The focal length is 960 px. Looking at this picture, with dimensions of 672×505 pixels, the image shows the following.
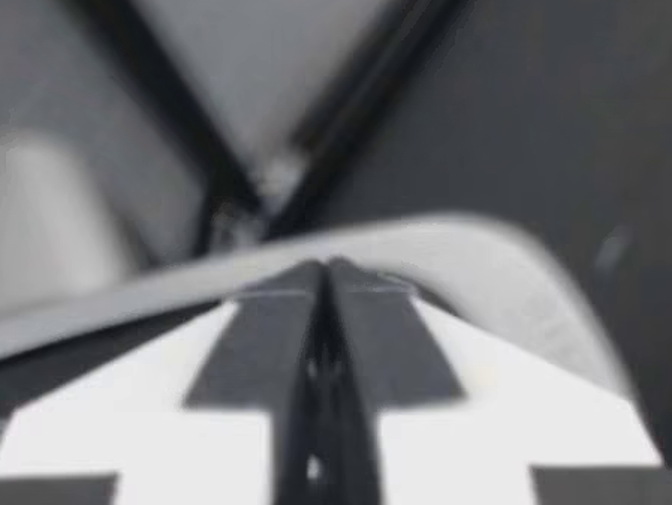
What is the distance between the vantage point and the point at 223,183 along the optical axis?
18.93 inches

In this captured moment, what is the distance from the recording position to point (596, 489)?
5.9 centimetres

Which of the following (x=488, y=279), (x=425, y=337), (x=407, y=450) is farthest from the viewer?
(x=488, y=279)

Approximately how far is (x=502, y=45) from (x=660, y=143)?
0.335ft

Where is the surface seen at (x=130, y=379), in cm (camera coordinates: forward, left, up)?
(7.6, 1.6, -1.0)

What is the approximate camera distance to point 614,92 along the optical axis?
1.619 ft

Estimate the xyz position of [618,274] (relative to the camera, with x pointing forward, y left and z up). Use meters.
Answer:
(0.466, -0.137, -0.011)

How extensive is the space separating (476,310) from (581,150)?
32.6cm

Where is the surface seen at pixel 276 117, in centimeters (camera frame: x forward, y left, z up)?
(48.5, 3.0, 6.9)

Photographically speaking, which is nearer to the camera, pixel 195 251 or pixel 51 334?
pixel 51 334

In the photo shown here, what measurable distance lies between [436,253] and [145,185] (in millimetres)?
270

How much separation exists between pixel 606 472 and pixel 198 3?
35.5 centimetres

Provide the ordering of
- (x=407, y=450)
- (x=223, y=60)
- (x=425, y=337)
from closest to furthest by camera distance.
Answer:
(x=407, y=450), (x=425, y=337), (x=223, y=60)

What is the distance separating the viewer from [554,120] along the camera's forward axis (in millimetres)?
500

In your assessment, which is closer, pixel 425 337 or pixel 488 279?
pixel 425 337

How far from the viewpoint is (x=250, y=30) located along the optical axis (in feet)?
1.414

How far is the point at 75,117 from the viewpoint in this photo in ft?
1.235

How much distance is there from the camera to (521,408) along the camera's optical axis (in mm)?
70

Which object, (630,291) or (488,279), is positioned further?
(630,291)

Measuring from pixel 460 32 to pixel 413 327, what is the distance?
1.535 ft

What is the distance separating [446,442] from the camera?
0.065 m

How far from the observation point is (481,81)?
520mm

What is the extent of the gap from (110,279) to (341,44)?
317 millimetres
